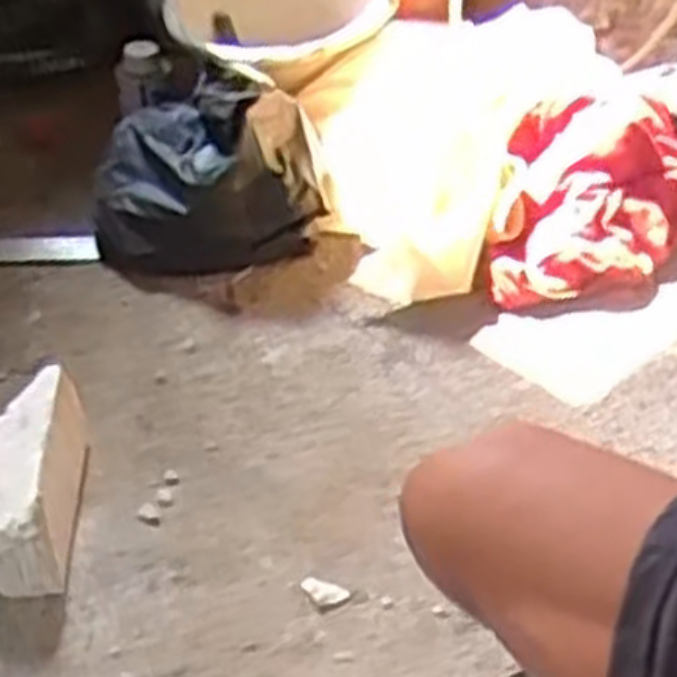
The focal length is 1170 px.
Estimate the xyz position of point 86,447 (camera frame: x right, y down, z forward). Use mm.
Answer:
(-219, 95, 998)

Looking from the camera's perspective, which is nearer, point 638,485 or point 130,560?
point 638,485

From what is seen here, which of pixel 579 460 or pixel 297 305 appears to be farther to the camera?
pixel 297 305

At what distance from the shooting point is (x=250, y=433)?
1.04 m

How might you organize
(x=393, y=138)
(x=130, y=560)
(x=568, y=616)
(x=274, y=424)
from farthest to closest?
(x=393, y=138) > (x=274, y=424) > (x=130, y=560) > (x=568, y=616)

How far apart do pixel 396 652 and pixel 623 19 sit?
960 millimetres

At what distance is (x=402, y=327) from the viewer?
113.5 centimetres

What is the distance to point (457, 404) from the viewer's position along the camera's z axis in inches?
41.47

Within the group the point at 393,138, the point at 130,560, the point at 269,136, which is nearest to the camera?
the point at 130,560

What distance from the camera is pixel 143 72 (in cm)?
138.7

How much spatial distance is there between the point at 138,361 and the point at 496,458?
0.60m

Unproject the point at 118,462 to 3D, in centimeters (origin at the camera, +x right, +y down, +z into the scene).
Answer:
(-19.3, 10.8, 100.9)

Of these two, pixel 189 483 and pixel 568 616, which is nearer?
pixel 568 616

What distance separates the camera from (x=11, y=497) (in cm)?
87.6

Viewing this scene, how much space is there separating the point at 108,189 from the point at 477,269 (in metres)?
0.40

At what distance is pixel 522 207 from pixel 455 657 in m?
0.48

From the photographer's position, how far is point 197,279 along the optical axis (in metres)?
1.22

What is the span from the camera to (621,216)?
115.7 cm

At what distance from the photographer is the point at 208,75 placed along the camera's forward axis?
1.19 metres

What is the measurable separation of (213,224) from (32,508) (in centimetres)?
41.8

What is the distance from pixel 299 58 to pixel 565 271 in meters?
0.37

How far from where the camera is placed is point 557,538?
1.872 ft

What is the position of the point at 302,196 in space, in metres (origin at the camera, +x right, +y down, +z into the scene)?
(-0.037, -0.145, 1.198)
